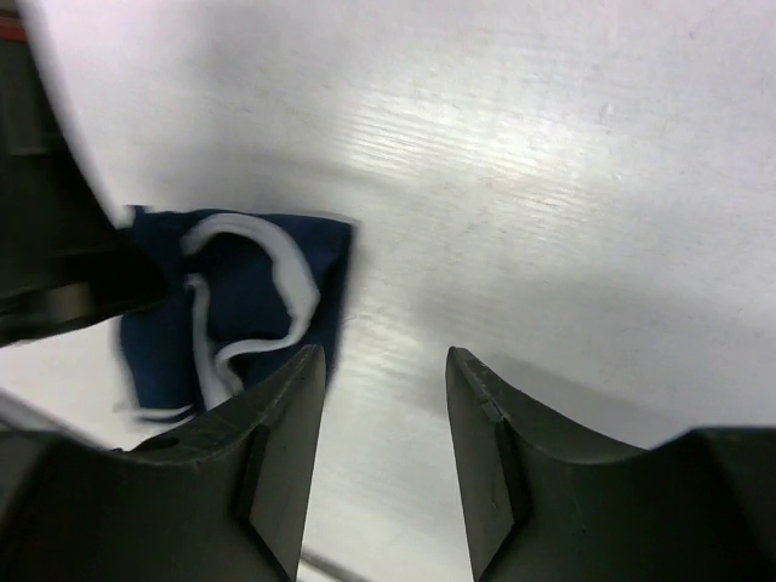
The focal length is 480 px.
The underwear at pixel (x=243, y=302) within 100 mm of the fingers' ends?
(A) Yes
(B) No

(A) Yes

